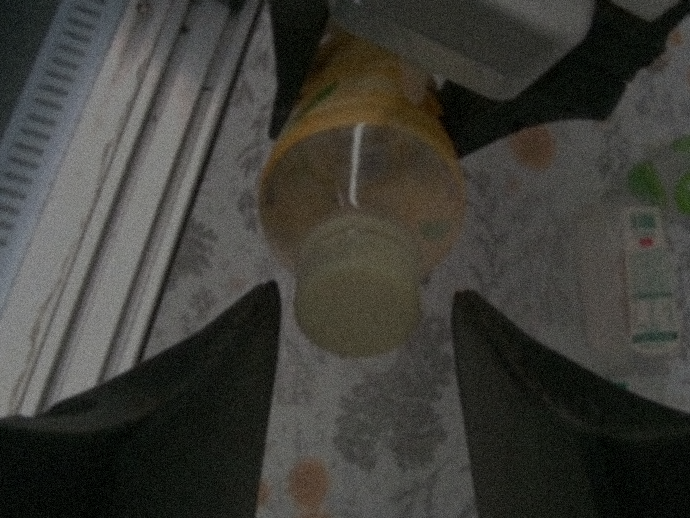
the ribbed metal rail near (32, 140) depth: 41.6 cm
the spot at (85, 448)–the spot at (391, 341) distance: 9.7 cm
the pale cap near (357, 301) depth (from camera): 13.7 cm
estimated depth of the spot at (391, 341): 14.3 cm
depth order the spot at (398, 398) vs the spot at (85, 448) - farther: the spot at (398, 398)
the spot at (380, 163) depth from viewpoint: 15.7 cm
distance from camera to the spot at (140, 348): 42.1 cm
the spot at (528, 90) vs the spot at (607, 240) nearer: the spot at (528, 90)
